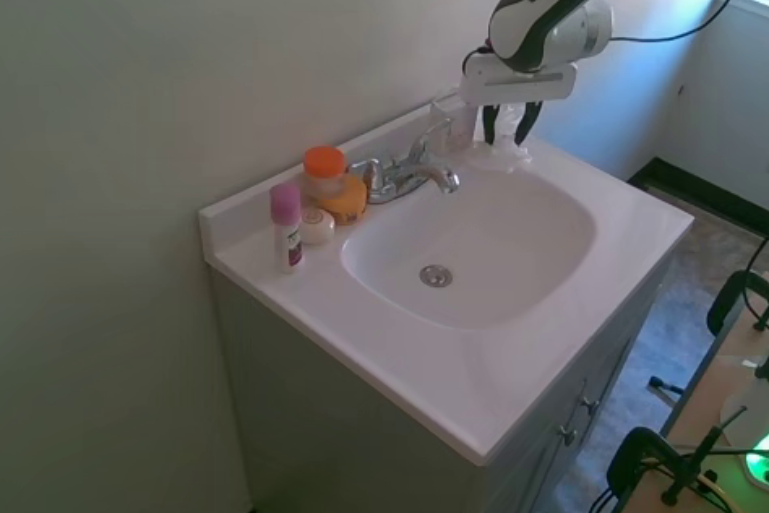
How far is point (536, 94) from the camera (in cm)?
107.1
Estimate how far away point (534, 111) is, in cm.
110.6
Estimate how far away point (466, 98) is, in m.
1.03
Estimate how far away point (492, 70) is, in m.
1.00
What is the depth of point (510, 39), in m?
0.84
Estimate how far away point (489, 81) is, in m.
1.02
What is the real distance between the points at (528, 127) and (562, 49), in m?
0.27
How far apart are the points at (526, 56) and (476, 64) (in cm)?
17.0
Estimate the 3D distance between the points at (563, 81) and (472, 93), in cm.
16.2
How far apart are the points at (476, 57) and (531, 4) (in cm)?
20.2
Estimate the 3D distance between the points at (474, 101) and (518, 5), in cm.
23.3
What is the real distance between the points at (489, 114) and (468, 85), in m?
0.08
